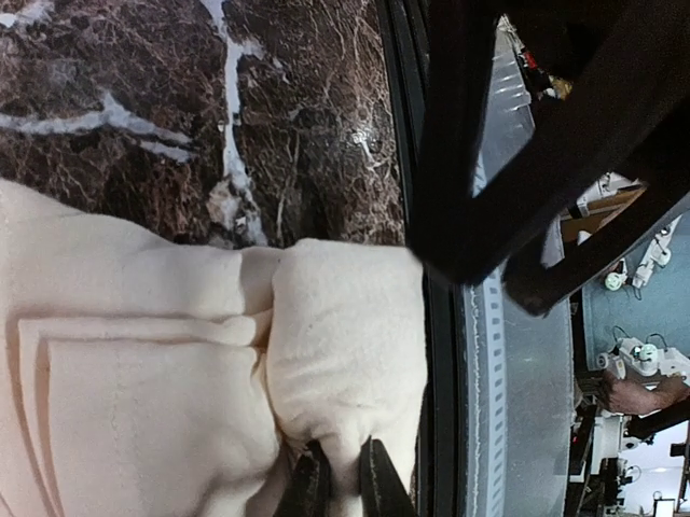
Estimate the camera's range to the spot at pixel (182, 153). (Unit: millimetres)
The depth is 96 millimetres.
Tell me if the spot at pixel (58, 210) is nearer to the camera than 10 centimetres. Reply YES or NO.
YES
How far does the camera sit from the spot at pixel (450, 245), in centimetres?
Roughly 6.4 centimetres.
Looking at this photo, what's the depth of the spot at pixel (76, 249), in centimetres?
The spot at pixel (76, 249) sits about 6.7 centimetres away.
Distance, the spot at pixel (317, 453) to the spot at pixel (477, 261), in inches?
It comes to 2.3 inches.
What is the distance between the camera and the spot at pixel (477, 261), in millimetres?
It's roughly 62 millimetres from the lens.
